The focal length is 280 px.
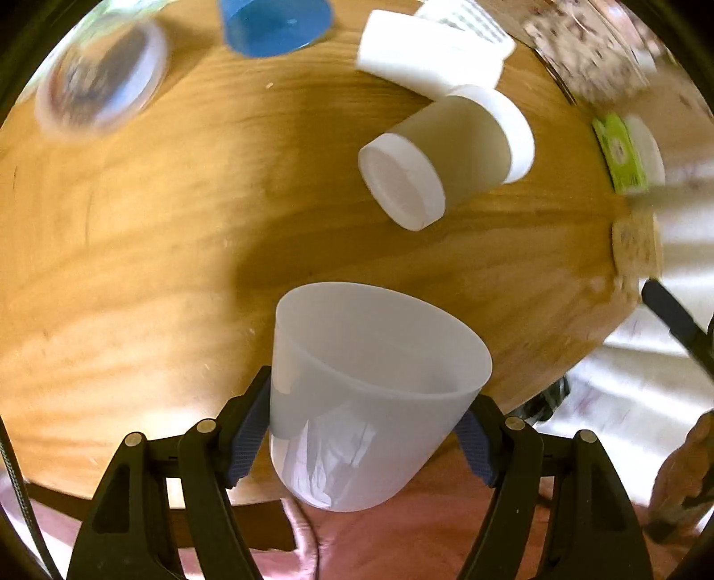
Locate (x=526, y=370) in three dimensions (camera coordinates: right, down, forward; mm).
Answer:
(158, 68, 215)

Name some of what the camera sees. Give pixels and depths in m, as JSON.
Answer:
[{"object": "wooden table", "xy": [133, 232], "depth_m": 0.122}, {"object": "translucent white plastic cup", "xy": [366, 393], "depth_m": 0.063}]

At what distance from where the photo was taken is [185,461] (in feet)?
0.180

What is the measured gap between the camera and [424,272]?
17.7 centimetres

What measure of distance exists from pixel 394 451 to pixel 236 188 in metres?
0.154

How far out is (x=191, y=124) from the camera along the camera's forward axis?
0.127 metres

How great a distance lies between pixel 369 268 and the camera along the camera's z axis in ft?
0.544

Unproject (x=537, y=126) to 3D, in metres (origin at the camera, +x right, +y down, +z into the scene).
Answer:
(0.210, -0.201, 0.219)

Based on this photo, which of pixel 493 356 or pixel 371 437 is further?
pixel 493 356

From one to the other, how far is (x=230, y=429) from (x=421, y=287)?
0.463 ft

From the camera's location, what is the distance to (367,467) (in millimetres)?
75

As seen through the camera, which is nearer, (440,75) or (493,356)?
(440,75)

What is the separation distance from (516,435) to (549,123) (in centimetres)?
36.4

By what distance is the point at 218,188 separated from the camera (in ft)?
0.451

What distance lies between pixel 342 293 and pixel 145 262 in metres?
0.123

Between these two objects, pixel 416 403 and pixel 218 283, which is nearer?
pixel 416 403

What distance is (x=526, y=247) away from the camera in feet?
0.682

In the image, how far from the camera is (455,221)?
0.183 m
